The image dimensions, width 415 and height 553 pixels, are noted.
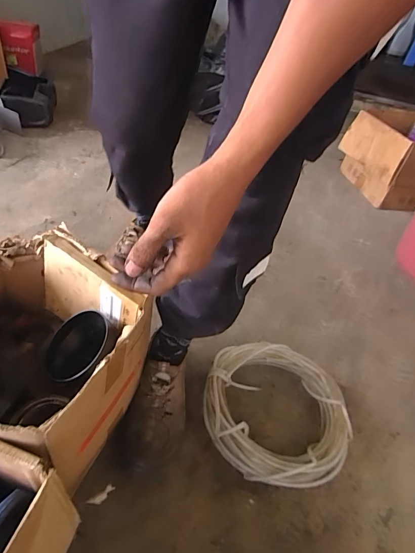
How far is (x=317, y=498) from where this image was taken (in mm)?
665

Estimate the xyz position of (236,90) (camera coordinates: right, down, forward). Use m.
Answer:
(0.028, -0.194, 0.400)

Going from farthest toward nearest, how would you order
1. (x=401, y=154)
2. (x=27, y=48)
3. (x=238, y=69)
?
(x=27, y=48), (x=401, y=154), (x=238, y=69)

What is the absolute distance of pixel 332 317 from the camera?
1042mm

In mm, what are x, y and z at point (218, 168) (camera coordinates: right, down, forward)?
(8, -91, 315)

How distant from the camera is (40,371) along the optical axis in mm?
642

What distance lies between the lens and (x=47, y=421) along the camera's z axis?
39.1 cm

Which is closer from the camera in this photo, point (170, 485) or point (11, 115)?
point (170, 485)

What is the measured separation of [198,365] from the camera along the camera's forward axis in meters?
0.849

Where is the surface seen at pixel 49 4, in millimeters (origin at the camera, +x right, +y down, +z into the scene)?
(-946, -1603, 2165)

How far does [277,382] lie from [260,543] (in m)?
0.322

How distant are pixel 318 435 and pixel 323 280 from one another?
0.529 m

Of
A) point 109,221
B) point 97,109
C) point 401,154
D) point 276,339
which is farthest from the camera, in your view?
point 401,154

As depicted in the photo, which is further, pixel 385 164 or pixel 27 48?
pixel 27 48

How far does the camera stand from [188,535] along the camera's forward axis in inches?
22.41

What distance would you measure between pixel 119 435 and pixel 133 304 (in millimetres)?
248

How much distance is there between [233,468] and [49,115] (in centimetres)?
163.4

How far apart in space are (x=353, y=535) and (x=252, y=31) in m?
0.768

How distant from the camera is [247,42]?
1.264ft

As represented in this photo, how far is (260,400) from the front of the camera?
2.565 ft

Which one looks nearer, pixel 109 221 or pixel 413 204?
pixel 109 221

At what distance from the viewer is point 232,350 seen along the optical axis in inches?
31.53

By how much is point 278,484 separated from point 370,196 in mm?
1236
